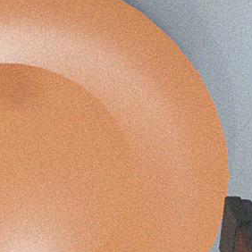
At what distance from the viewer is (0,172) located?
26.7cm

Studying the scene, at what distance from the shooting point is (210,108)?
0.784 ft

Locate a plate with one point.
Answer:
[13, 147]

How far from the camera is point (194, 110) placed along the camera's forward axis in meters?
0.241

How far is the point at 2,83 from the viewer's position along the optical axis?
0.245m
